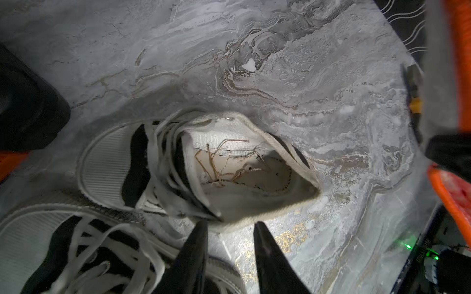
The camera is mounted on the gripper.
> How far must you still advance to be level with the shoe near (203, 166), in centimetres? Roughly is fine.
About 11cm along the axis.
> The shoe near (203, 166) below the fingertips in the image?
No.
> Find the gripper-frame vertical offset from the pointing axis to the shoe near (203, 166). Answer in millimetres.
Move 36mm down.
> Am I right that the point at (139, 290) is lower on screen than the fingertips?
Yes.
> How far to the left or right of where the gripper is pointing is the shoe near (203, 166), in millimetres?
It comes to 35mm to the left.
